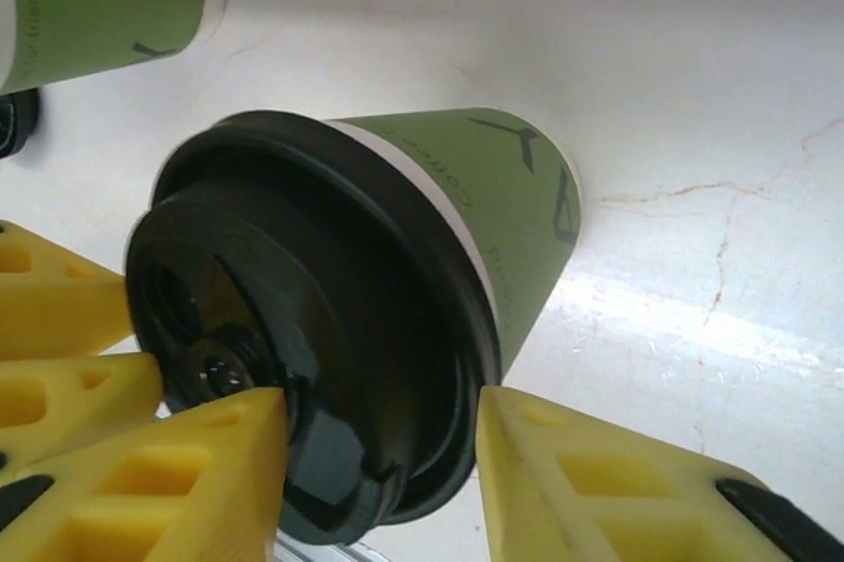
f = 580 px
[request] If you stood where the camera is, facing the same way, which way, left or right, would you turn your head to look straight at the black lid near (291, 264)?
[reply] left
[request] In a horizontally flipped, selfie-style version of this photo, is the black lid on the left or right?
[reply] right
